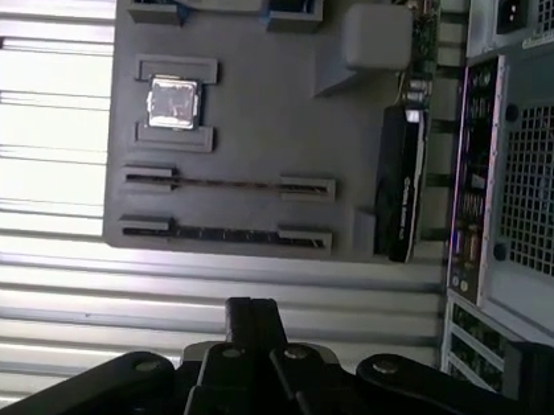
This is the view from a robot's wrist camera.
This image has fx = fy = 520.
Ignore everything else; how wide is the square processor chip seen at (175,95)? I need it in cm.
3.6 centimetres
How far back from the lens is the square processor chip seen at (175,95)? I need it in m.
0.359 metres
